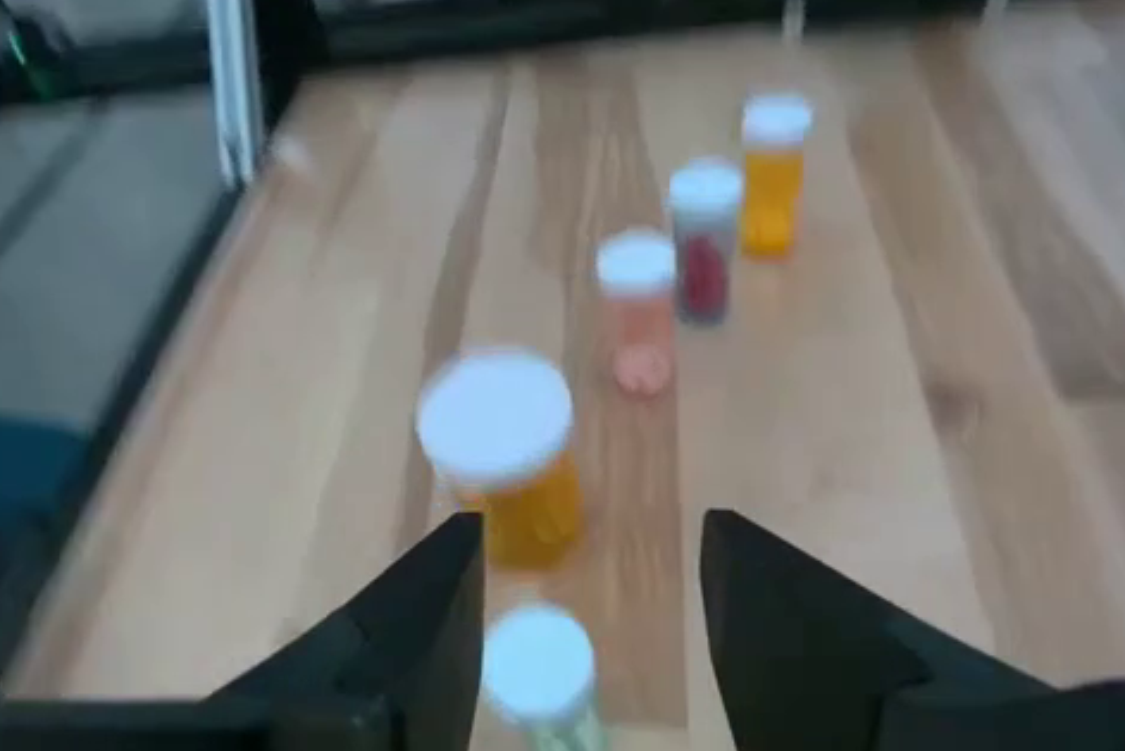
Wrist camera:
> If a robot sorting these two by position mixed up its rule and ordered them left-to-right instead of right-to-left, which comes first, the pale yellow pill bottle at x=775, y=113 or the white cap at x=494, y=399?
The white cap
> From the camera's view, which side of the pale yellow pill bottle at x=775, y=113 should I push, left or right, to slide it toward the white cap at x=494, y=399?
Right
